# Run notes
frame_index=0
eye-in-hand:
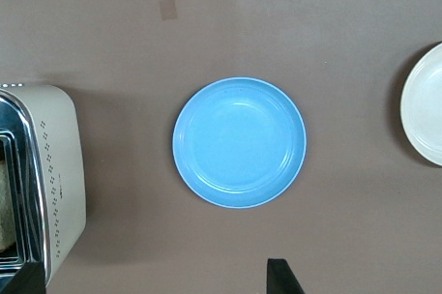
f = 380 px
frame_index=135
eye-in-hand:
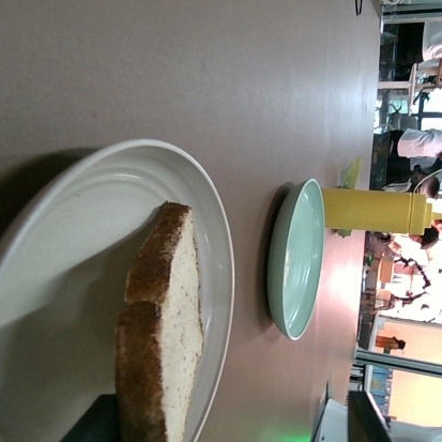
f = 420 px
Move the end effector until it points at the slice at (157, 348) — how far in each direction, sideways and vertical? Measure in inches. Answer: left by 1.0 inches and up by 1.2 inches
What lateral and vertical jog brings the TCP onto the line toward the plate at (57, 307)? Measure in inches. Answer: left by 3.1 inches and up by 1.4 inches
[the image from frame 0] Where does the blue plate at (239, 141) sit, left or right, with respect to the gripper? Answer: right
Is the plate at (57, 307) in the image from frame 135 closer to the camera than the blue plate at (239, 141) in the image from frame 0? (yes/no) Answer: yes
